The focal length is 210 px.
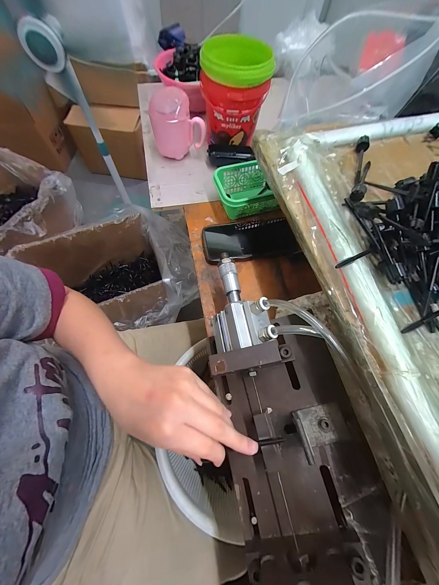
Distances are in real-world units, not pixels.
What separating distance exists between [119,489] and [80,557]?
0.246 feet

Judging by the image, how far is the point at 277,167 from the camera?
0.275m

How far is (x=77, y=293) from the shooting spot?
319 mm

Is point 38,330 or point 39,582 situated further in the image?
point 39,582

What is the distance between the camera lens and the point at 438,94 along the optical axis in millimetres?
347

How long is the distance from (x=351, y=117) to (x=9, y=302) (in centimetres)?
54.0

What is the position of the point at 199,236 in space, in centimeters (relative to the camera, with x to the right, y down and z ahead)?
(-3.7, -10.5, 39.5)

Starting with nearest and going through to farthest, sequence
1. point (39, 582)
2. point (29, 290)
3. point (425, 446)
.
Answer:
point (425, 446) → point (29, 290) → point (39, 582)

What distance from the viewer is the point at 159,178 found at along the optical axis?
17.80 inches

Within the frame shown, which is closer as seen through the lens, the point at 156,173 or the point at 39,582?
the point at 39,582

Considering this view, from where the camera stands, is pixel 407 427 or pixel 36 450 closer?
pixel 407 427

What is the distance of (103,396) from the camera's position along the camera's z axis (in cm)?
19.8

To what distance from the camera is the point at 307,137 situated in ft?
0.920

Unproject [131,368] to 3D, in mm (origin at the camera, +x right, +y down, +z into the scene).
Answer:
(-88, 75, 211)

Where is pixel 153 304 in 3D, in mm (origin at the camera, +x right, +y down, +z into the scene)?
(-213, 38, 681)

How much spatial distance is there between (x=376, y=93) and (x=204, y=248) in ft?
1.152

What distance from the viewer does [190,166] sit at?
475 millimetres

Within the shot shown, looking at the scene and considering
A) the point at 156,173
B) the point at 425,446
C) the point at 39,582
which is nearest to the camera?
the point at 425,446

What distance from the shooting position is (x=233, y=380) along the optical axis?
27.0cm

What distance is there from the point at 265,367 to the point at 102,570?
0.372 metres

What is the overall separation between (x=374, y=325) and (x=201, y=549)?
0.469m

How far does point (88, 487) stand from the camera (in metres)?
0.297

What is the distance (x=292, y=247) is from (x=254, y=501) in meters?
0.345
